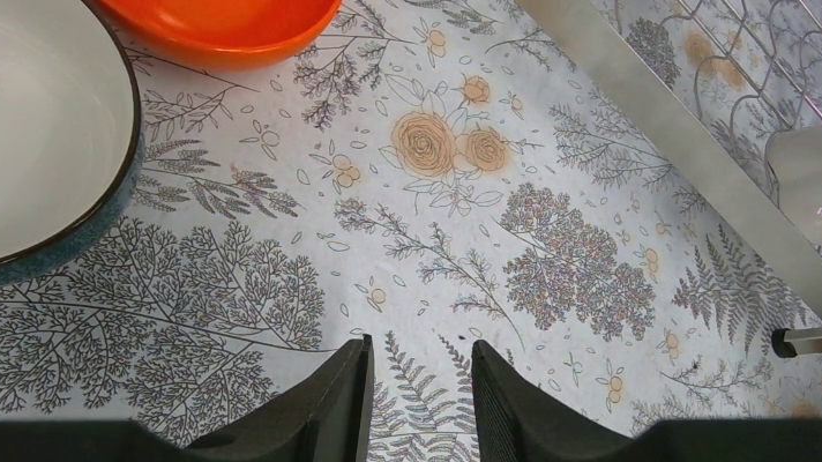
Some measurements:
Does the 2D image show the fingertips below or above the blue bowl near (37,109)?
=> Below.
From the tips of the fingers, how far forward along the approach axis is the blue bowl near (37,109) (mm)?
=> Around 103 millimetres.
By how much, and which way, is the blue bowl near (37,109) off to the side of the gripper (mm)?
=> Left by 158 millimetres.
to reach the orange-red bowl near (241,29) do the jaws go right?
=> No.
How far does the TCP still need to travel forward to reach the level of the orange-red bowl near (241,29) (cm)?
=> Around 15.5 centimetres.
